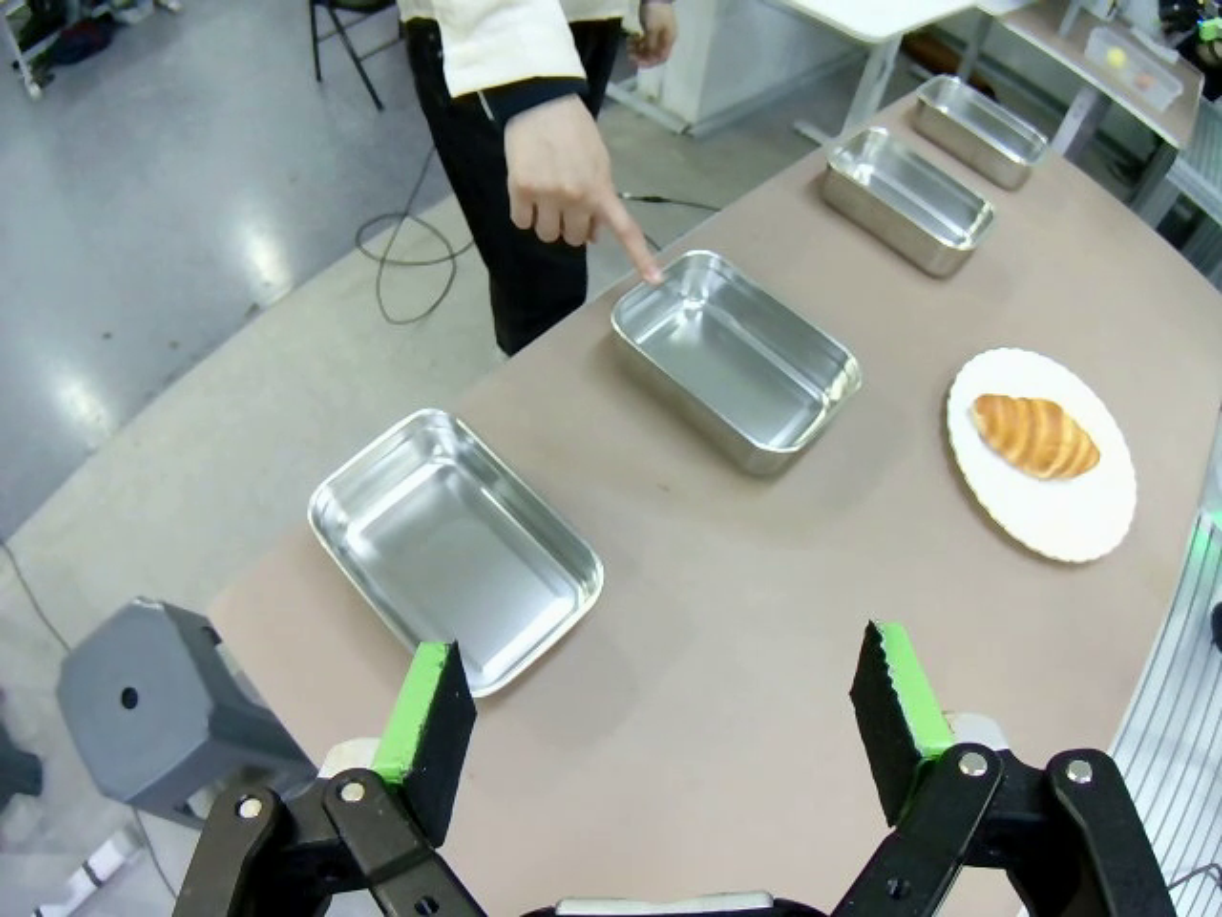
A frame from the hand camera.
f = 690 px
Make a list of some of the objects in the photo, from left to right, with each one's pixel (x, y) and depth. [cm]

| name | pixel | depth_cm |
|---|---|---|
| gray plastic stool | [149, 703] | 79.4 |
| silver metal tray | [443, 541] | 48.6 |
| silver metal tray | [762, 383] | 57.0 |
| silver metal tray | [936, 222] | 70.6 |
| silver metal tray | [984, 134] | 82.0 |
| croissant | [1037, 438] | 52.6 |
| white plate | [1081, 520] | 52.7 |
| clear plastic container | [1133, 65] | 106.6 |

